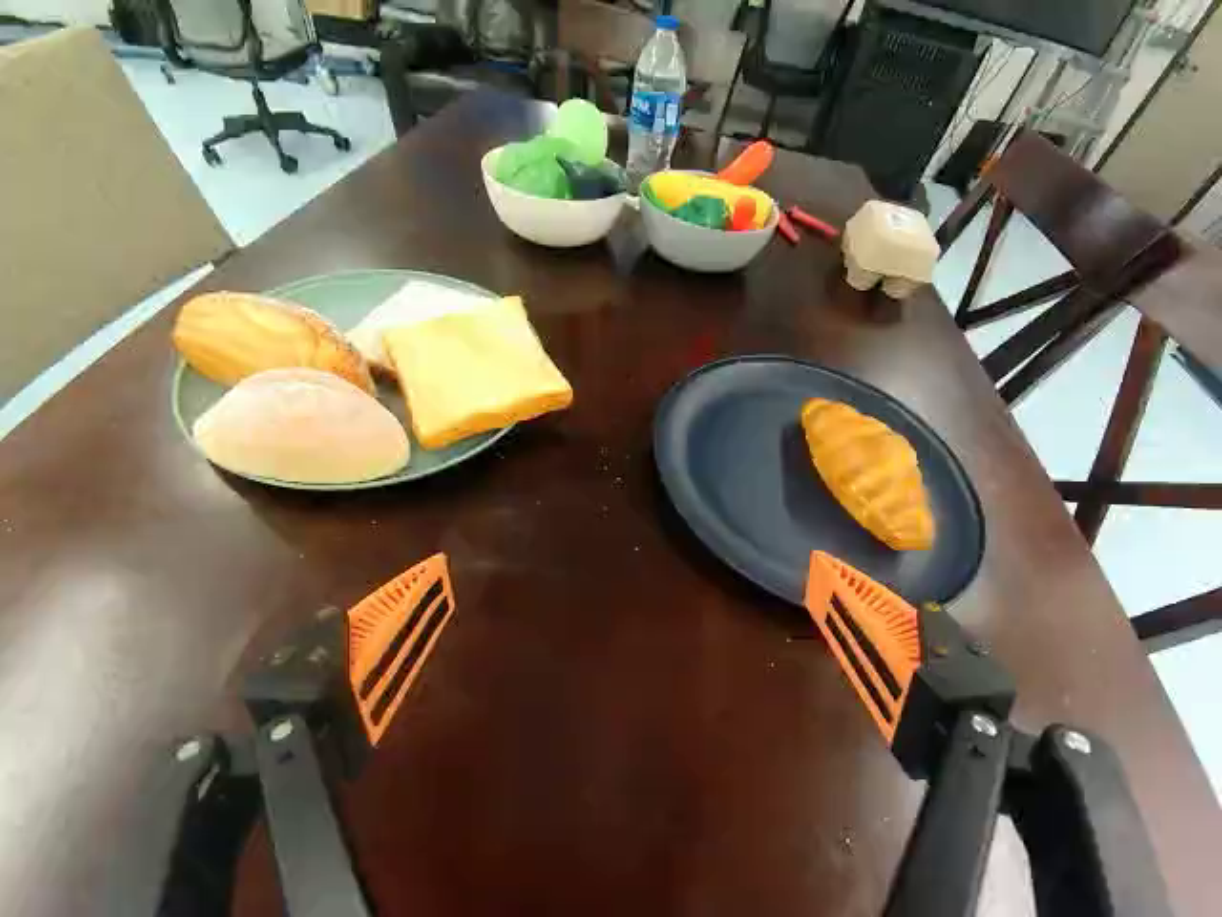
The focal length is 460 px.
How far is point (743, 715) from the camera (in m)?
0.246
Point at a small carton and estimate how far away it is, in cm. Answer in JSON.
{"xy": [892, 247], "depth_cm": 53.8}
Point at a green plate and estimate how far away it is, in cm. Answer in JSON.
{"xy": [184, 405], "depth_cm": 30.4}
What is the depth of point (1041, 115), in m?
2.733
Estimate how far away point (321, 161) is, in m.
2.356
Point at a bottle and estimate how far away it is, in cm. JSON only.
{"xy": [653, 98], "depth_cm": 54.4}
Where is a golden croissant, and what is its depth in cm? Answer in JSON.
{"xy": [869, 476], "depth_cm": 32.6}
